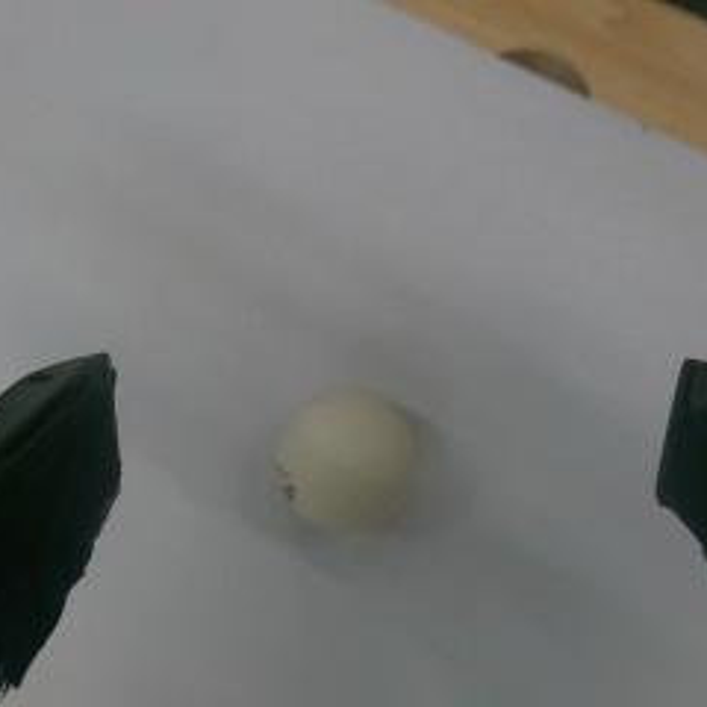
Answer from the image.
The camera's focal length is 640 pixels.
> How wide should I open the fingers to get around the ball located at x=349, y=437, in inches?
Side to side, the width of the ball located at x=349, y=437 is about 1.5 in.
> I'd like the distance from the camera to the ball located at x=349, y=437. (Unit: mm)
Looking through the camera, the ball located at x=349, y=437 is about 172 mm away.
